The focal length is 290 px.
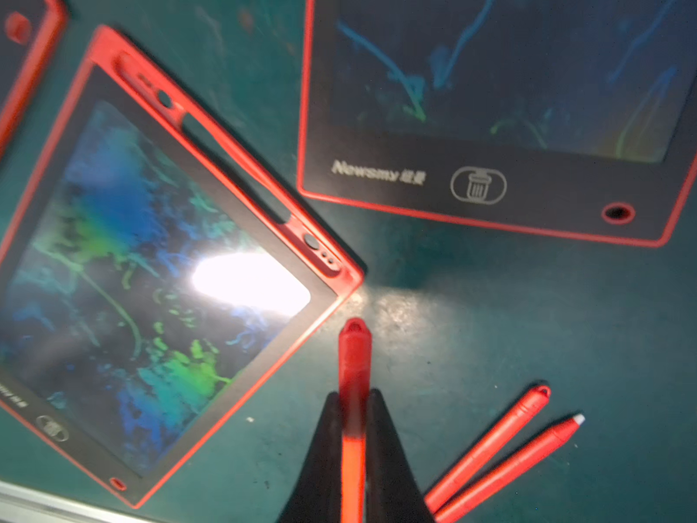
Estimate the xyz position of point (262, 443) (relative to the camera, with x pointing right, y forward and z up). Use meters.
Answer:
(-0.050, 0.175, -0.098)

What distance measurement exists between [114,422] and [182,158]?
0.530 ft

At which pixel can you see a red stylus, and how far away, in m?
(354,352), 0.088 m

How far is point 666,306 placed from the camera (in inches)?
4.94

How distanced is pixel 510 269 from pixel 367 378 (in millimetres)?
80

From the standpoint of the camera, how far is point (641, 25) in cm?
9.8

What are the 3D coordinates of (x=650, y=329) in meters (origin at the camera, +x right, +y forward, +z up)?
(0.131, 0.129, -0.027)

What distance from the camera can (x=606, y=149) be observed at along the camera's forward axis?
0.110m

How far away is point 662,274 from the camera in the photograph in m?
0.122

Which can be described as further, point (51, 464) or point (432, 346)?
point (51, 464)

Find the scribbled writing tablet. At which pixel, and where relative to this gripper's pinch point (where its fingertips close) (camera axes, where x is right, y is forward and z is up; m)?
[141,290], offset (-0.112, 0.055, 0.033)

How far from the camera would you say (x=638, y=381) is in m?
0.137

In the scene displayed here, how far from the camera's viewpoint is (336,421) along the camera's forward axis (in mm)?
89

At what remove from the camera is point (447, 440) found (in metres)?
0.159

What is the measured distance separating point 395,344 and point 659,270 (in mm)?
113

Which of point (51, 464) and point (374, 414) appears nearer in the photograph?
point (374, 414)

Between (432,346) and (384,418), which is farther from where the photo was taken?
(432,346)

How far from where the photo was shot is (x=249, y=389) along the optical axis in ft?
0.535

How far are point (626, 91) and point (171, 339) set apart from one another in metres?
0.225
